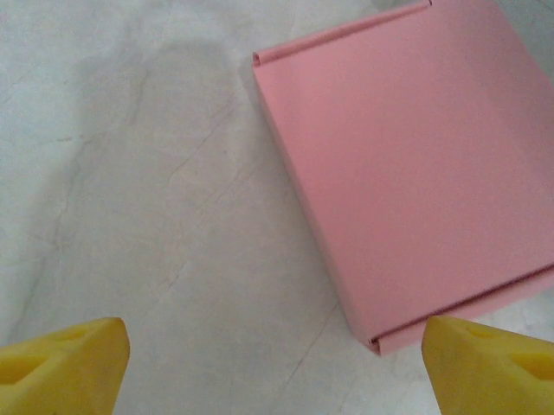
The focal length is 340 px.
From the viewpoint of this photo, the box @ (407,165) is 157 mm away.
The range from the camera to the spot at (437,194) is 153 mm.
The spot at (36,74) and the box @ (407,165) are 241 mm apart.
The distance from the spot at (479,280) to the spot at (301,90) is 119 mm.
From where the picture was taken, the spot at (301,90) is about 170 mm away.
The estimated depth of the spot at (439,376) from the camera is 85 mm.
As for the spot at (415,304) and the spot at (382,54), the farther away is the spot at (382,54).
